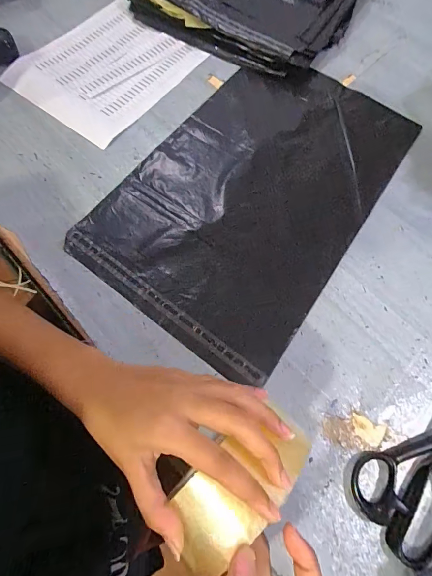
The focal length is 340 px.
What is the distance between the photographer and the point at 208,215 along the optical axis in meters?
0.42

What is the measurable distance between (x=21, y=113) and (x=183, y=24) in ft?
0.96

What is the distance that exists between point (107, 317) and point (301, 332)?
0.691ft

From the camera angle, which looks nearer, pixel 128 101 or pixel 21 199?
pixel 21 199

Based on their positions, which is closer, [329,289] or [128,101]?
[329,289]

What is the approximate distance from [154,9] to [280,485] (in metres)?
0.67

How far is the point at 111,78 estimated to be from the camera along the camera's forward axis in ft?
1.60

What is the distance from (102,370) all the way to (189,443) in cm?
8.8

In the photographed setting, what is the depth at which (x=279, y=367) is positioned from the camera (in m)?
0.37

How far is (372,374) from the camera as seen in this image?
0.38 meters

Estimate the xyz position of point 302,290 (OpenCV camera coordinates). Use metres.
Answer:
(0.098, 0.001, 0.400)

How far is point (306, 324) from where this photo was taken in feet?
1.26

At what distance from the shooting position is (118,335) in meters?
0.36

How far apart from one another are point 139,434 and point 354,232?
333 mm

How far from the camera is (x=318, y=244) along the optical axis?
1.352 ft

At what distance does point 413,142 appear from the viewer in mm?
482

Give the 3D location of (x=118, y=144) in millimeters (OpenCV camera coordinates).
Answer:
(-133, -195, 444)

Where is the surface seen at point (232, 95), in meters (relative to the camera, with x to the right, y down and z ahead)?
(0.025, -0.290, 0.492)

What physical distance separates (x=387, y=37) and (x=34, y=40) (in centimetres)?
60.3

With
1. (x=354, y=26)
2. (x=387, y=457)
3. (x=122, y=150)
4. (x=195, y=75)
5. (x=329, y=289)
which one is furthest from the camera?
(x=354, y=26)

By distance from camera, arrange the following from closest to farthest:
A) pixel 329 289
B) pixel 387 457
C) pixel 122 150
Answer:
pixel 387 457 → pixel 329 289 → pixel 122 150

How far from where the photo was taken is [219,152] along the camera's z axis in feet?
1.48

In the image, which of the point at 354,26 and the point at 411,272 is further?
the point at 354,26
